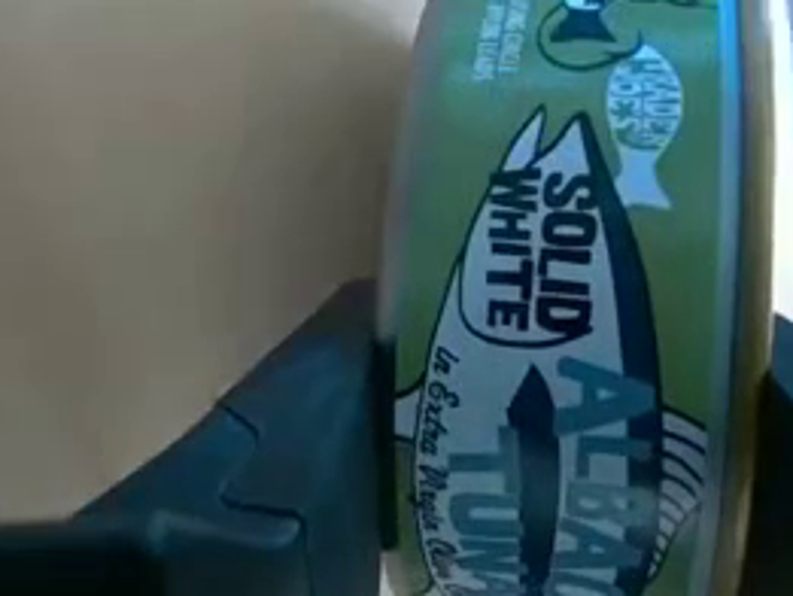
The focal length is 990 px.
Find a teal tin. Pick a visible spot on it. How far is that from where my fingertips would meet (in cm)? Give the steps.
Where the fingertips would meet: at (549, 322), depth ≈ 10.9 cm
Teal tin: at (575, 241), depth ≈ 8.1 cm
Forward = object depth − fingertip depth = 8.1 − 10.9 = -2.8 cm
Right of the fingertips ≈ 0.0 cm
Down from the fingertips ≈ -1.1 cm
Distance = √(forward² + right² + down²) = √((-2.8)² + 0.0² + (-1.1)²) = 3.0 cm
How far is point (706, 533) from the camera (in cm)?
8.2
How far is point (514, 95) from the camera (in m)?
0.086
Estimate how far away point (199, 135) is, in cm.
12.5
